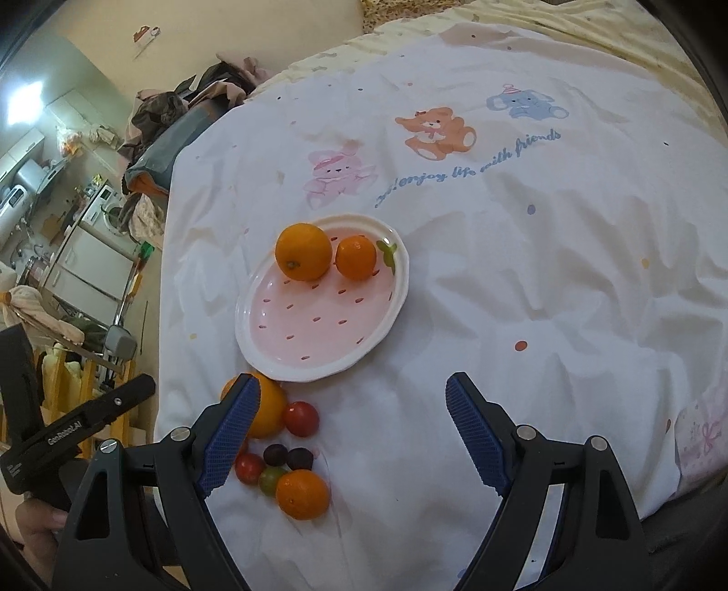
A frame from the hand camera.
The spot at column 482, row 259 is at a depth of 9 inches.
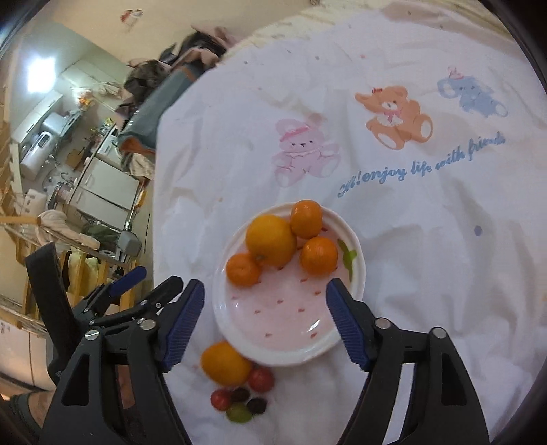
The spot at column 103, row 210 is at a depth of 74 inches.
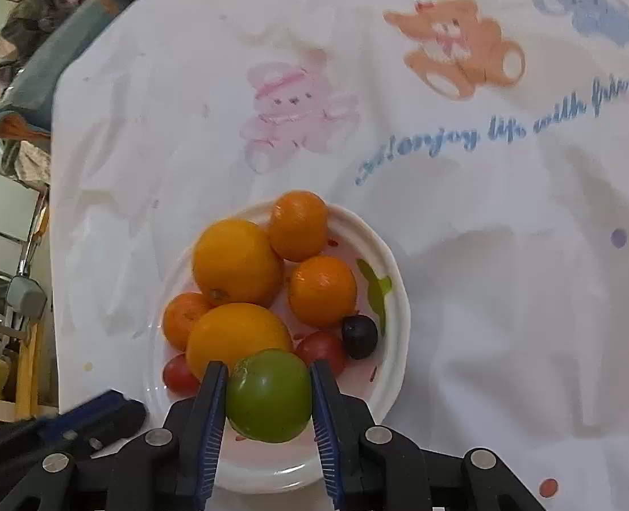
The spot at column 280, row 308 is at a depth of 9 inches.
